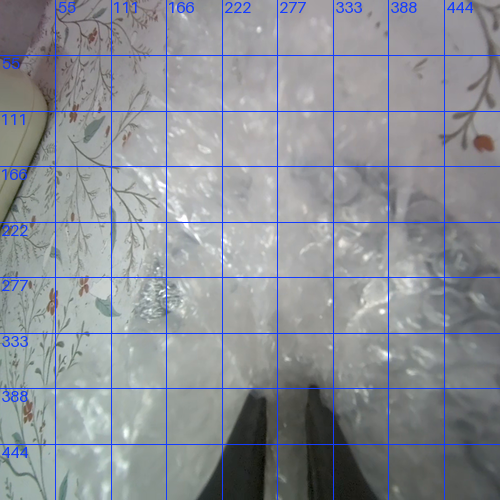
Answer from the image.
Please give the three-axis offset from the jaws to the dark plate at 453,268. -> It needs 5.3 cm right, 4.2 cm up and 1.5 cm forward.
